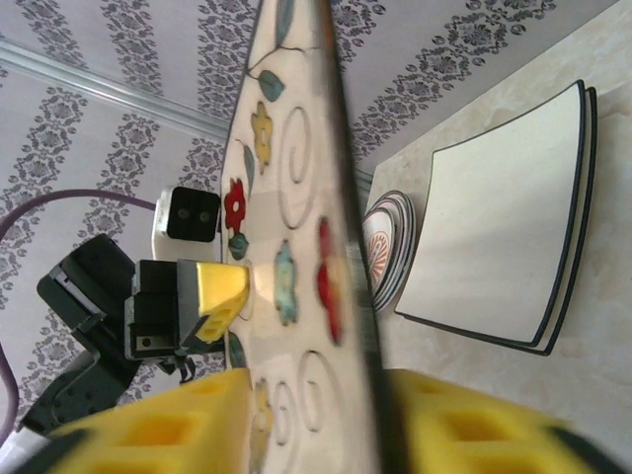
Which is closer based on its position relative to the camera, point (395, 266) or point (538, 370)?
point (538, 370)

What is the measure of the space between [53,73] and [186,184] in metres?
0.304

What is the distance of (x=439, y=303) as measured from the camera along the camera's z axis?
16.34 inches

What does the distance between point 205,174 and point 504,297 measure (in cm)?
61.6

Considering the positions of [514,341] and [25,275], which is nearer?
[514,341]

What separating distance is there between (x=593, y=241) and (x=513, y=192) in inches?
3.67

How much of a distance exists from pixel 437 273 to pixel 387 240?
0.138 meters

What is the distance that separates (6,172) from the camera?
2.230 feet

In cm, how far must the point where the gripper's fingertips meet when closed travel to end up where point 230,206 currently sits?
19.5

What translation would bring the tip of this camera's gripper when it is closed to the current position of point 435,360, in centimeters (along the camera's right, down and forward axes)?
(13.3, 9.8, 33.9)

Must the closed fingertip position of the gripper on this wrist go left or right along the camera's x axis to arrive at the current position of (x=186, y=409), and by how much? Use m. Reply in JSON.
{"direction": "left", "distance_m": 0.024}

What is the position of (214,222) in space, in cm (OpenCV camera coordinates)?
(-8.1, -1.5, 31.2)

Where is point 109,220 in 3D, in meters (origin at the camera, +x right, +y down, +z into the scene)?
(-0.386, -0.038, 0.719)

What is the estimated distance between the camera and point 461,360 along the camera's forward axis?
392 millimetres

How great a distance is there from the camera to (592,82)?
33.7 centimetres

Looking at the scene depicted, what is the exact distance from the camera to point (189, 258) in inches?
11.88

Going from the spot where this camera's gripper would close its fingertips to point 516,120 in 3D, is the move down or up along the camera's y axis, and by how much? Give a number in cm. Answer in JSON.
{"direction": "up", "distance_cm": 15.8}

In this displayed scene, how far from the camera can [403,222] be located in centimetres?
54.0

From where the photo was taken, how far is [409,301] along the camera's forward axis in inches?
18.52

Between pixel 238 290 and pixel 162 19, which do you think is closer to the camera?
pixel 238 290

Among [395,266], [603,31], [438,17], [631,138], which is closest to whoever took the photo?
[631,138]

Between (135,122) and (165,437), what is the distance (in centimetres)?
79.4

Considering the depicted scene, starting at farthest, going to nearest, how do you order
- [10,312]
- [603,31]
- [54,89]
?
[54,89] > [10,312] > [603,31]

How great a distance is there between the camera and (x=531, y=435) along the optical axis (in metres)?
0.061

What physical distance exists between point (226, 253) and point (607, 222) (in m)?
0.282

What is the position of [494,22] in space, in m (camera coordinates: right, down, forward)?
(0.182, -0.224, 0.392)

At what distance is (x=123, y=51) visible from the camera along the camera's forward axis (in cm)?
62.1
